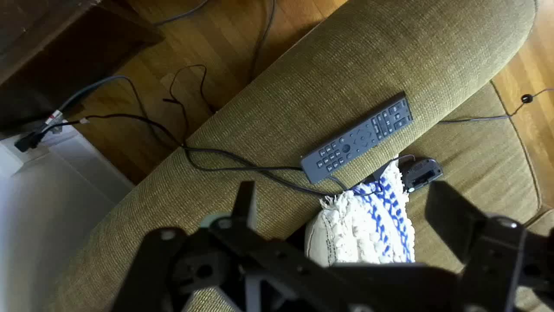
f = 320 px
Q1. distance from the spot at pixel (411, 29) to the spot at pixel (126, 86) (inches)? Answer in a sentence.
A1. The distance of the spot at pixel (411, 29) from the spot at pixel (126, 86) is about 36.2 inches.

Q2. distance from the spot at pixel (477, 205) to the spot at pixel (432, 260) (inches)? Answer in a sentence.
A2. The distance of the spot at pixel (477, 205) from the spot at pixel (432, 260) is about 7.3 inches.

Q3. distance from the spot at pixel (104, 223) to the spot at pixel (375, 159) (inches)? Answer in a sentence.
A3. The distance of the spot at pixel (104, 223) from the spot at pixel (375, 159) is about 17.0 inches.

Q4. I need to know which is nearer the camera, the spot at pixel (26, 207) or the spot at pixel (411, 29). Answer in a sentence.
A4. Between the spot at pixel (26, 207) and the spot at pixel (411, 29), the one closer to the camera is the spot at pixel (411, 29).

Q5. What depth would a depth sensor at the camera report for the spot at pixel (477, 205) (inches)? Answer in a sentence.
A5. From where the picture was taken, the spot at pixel (477, 205) is about 32.4 inches away.

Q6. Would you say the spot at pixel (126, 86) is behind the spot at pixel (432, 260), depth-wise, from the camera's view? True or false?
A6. True.

